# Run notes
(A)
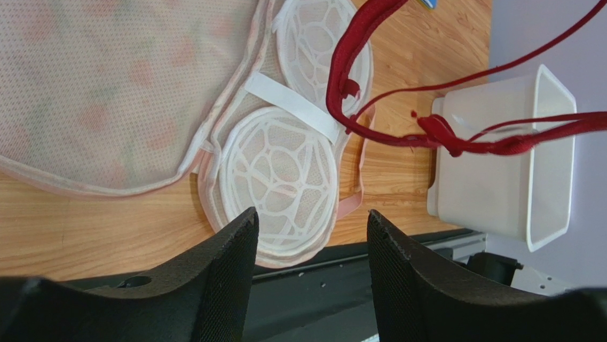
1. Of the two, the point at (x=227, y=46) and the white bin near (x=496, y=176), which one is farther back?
white bin near (x=496, y=176)
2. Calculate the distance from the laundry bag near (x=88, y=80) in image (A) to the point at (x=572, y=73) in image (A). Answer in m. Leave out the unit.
0.878
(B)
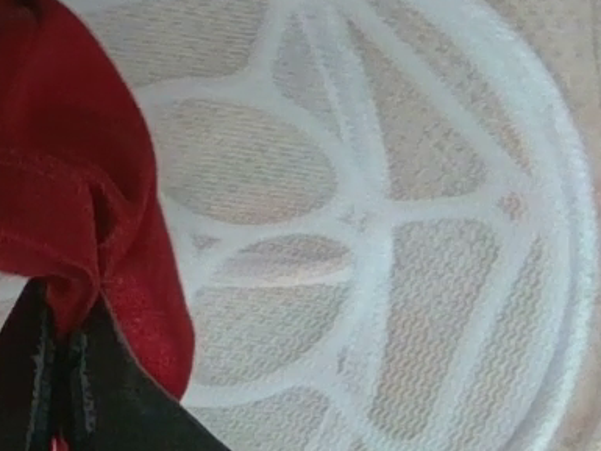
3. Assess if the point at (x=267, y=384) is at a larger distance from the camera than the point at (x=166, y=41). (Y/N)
Y
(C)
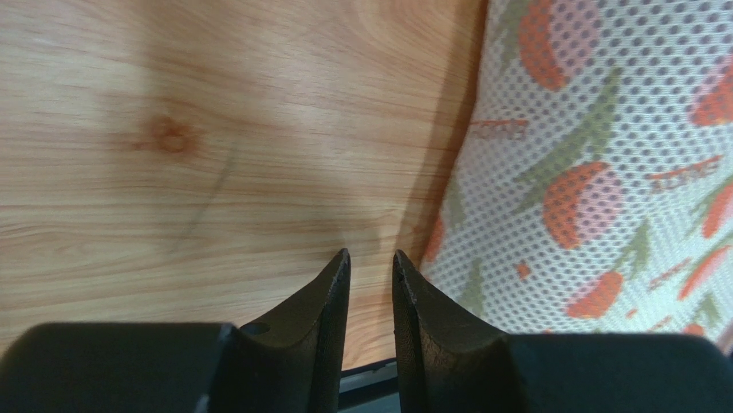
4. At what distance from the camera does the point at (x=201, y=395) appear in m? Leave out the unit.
0.030
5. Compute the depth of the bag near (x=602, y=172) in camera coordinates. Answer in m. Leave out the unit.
0.111
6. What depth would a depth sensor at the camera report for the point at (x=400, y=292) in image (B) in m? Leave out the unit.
0.224
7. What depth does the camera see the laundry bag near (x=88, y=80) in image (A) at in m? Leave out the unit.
0.254
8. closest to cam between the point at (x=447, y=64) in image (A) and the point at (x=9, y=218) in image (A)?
point at (x=9, y=218) in image (A)
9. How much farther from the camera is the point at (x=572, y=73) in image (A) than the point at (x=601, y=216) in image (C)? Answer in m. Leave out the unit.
0.601
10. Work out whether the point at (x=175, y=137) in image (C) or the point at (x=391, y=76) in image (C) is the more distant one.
point at (x=391, y=76) in image (C)
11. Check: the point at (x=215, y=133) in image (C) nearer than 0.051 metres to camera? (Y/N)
N
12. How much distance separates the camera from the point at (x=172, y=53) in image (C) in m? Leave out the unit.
0.093
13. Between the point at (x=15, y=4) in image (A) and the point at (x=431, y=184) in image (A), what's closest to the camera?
point at (x=15, y=4) in image (A)
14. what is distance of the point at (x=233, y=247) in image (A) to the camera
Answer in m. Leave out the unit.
0.102
